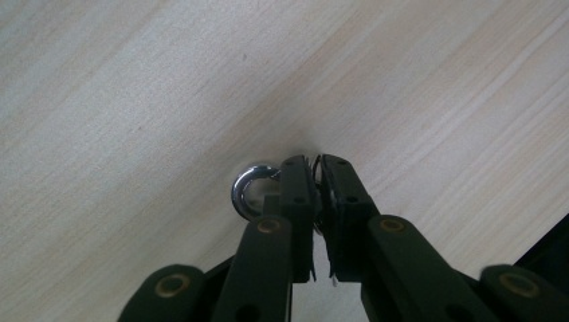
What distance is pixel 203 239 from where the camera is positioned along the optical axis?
11.5cm

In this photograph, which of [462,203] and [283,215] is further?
[462,203]

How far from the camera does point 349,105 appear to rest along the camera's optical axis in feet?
0.379

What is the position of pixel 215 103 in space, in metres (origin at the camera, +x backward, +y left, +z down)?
(-0.106, 0.025, -0.021)

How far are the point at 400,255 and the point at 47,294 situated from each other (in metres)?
0.126

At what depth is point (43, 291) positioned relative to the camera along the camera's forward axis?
4.23 inches

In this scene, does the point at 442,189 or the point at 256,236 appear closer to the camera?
the point at 256,236

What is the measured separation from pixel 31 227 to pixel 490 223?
0.194m

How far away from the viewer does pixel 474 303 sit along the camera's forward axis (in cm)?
4.8

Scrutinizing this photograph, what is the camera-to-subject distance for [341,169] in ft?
0.291

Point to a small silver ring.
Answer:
[248,189]

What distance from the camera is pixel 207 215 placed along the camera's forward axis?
0.372 feet

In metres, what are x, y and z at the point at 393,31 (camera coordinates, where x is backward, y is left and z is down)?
(-0.113, -0.043, -0.051)

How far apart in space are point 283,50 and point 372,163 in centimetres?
5.8

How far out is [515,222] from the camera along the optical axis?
144 millimetres

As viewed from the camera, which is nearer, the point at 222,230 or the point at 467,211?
the point at 222,230

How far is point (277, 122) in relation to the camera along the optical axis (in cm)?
11.1

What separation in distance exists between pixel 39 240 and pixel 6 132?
0.039 meters
